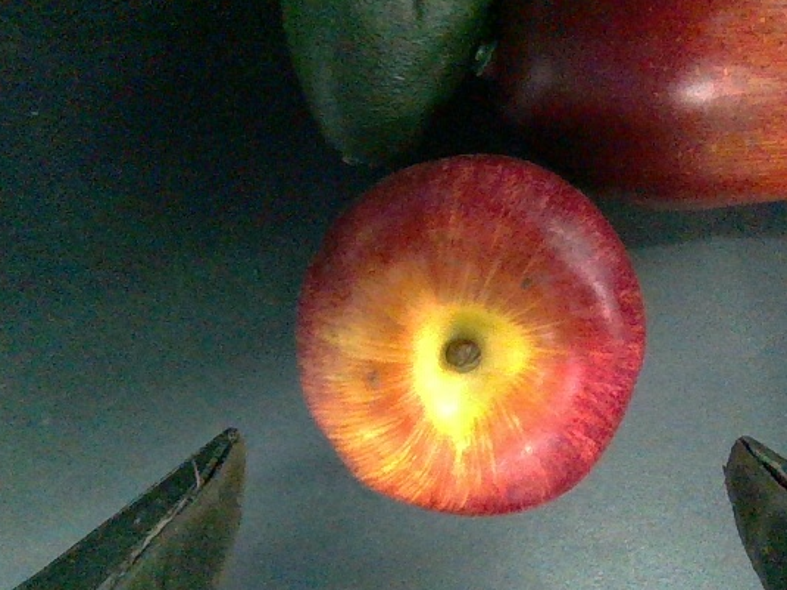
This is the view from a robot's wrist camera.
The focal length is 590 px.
Question: If a waterline drawn on the image rose steadily from its bottom edge, which of the apple located at 469,336 or the elongated dark-red fruit located at 717,83 would it reach first?
Answer: the apple

Question: Reading the scene right to left like a line of text, which comes first, the small dark green fruit located at 386,52 or the elongated dark-red fruit located at 717,83?
Answer: the elongated dark-red fruit

Question: If the arm must grab whichever item is horizontally nearer the right edge of the image, which does it take, the apple located at 469,336 or the elongated dark-red fruit located at 717,83?
Answer: the elongated dark-red fruit

Question: If the image is read out row by row starting from the top, is the elongated dark-red fruit located at 717,83 reached after the apple located at 469,336?
Answer: no

